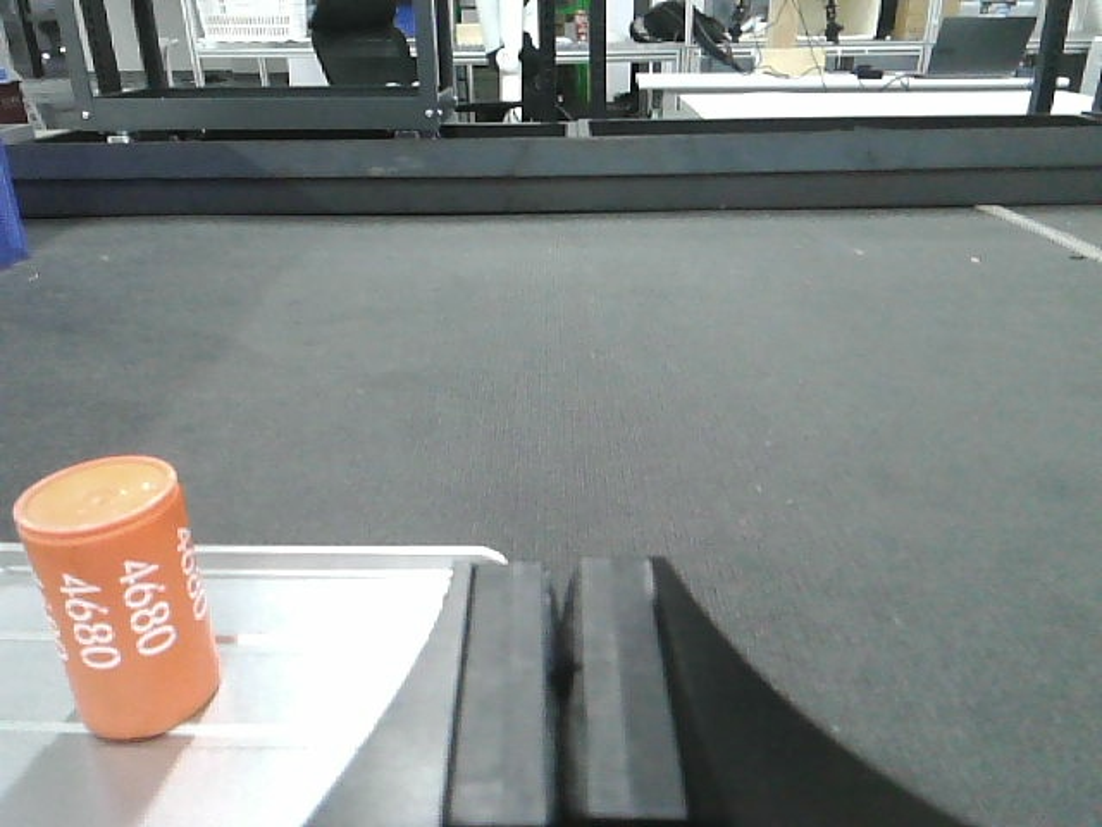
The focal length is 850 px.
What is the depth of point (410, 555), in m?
0.360
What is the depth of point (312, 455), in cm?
45.4
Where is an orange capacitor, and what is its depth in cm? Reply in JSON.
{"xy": [121, 595], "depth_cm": 25.9}
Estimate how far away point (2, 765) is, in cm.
27.0
